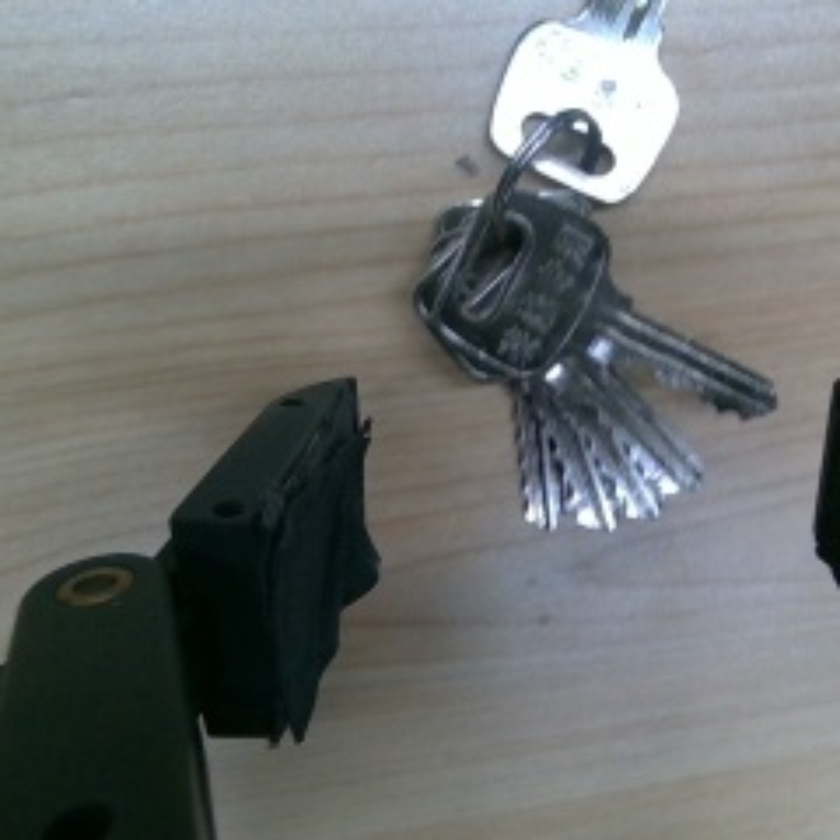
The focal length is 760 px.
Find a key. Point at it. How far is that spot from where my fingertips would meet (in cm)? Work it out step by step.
Where the fingertips would meet: pixel (587, 463), depth: about 11.2 cm
Key: pixel (582, 64), depth: about 10.4 cm
Ahead = object depth - fingertip depth = 10.4 - 11.2 = -0.8 cm
Right of the fingertips: about -0.1 cm
Down from the fingertips: about -5.5 cm
Straight-line distance = sqrt(ahead^2 + right^2 + down^2) = sqrt((-0.8)^2 + (-0.1)^2 + (-5.5)^2) = 5.6 cm
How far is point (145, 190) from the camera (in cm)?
10.1
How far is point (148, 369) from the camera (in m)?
0.107
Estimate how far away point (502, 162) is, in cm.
10.7
